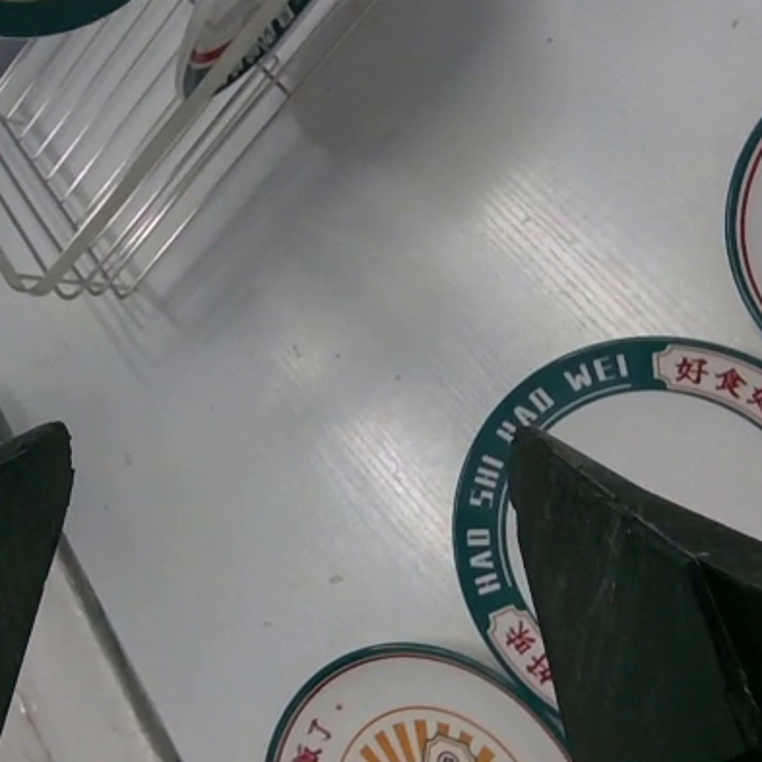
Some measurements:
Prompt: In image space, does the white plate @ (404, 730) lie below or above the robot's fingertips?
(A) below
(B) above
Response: A

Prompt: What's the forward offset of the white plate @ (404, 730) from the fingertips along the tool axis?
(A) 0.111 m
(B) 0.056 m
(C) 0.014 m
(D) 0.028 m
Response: D

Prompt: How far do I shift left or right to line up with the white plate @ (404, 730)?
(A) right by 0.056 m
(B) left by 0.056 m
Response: A

